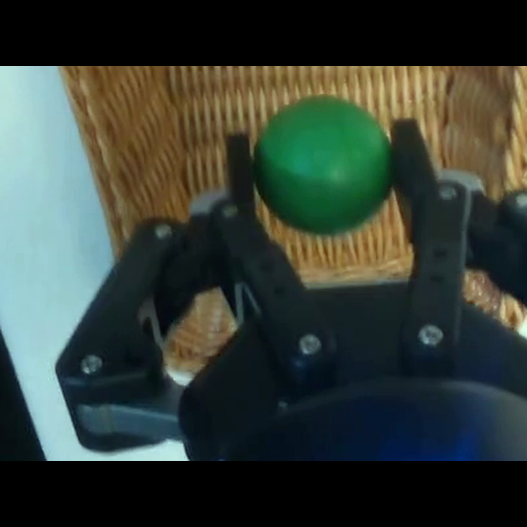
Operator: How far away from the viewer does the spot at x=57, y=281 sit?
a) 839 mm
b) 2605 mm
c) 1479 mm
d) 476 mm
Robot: d) 476 mm
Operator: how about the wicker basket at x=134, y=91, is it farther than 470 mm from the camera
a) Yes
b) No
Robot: b) No
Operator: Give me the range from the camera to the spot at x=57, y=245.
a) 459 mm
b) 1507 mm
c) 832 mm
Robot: a) 459 mm
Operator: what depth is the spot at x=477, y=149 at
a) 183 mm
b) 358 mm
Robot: b) 358 mm
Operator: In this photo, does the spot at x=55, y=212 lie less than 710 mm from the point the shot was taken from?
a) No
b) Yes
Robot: b) Yes
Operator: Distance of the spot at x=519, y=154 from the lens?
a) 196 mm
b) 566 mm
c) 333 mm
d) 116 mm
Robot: c) 333 mm
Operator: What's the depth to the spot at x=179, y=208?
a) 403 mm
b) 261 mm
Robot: a) 403 mm
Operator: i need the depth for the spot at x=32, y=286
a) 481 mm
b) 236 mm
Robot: a) 481 mm
